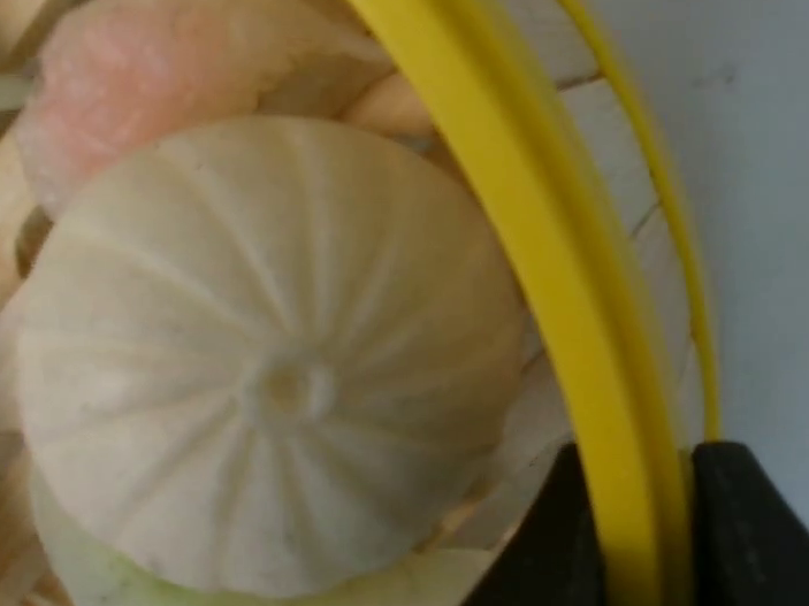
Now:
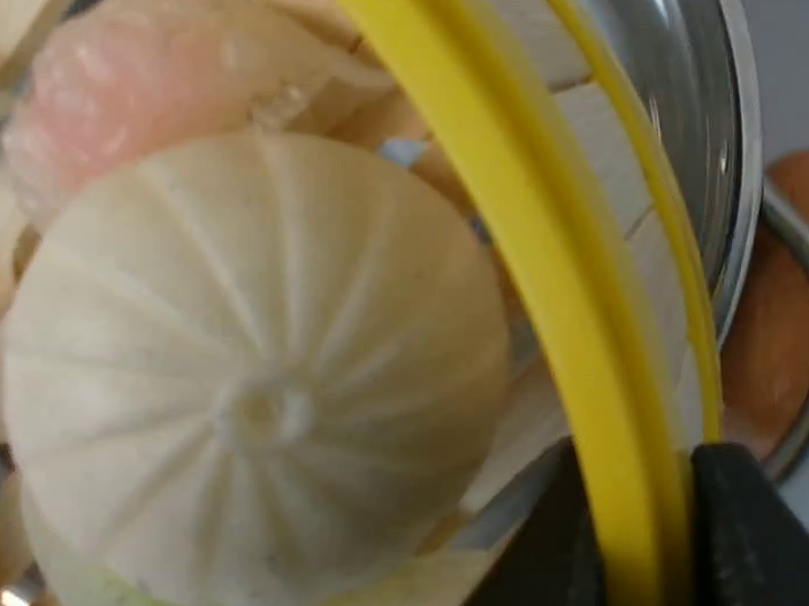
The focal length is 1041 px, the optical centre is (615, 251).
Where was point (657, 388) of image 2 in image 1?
moved
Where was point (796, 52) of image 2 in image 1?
out of view
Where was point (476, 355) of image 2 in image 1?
moved
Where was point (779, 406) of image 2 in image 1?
out of view
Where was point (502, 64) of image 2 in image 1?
moved
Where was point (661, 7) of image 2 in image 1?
out of view
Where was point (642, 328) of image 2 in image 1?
moved
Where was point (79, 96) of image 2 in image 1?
moved
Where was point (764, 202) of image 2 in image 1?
out of view
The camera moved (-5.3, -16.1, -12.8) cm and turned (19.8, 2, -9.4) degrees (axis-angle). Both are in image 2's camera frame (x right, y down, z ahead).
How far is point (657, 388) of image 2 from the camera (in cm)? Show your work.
Same point in image 1: it moved, so can't triangulate
Depth by eye ≈ 9.2 cm
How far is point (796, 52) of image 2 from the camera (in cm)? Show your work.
Same point in image 1: out of view, so can't triangulate
Depth by eye ≈ 35.5 cm
